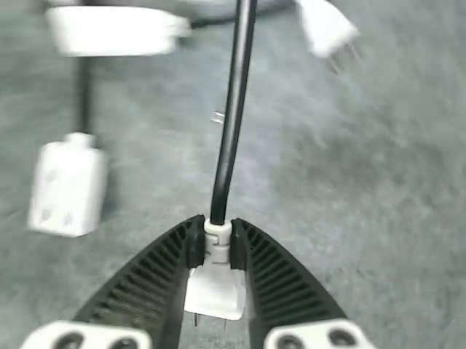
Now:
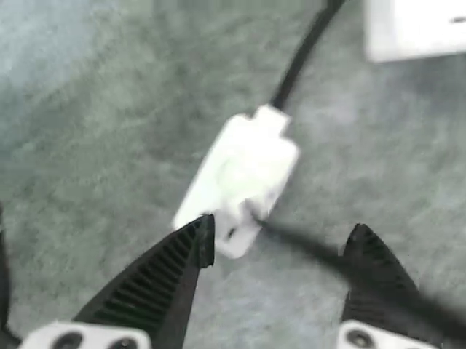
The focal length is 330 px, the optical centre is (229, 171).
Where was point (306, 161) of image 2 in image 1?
[133, 194]
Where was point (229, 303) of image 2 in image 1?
hidden
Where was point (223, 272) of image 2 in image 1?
hidden
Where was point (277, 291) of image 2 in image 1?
hidden
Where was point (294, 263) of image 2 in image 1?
hidden
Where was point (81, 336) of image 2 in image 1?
on the gripper
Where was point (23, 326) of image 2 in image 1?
out of view
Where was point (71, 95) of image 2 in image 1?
out of view
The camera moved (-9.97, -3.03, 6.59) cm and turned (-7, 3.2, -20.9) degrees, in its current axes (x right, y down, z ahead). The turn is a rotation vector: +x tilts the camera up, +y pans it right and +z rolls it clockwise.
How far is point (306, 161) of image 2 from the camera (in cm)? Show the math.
Same point in image 1: (133, 194)
Lens distortion: small
Corrected for the turn = (133, 194) rotated by (7, -3.2, 20.9) degrees = (118, 115)
Parallax in x = 118 - 306 = -188 px
Pixels from centre = 118 - 229 = -111 px
Depth = (focal length * move right - pixels from centre * move ahead) / parallax = (330 * (-9.97) - (-111) * 6.59) / (-188) = (-3290.1 - (-731.49)) / (-188) = -2558.61 / (-188) = 13.6 cm
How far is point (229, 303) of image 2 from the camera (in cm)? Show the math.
Same point in image 1: hidden, so can't triangulate
Estimated depth ~ 15.4 cm
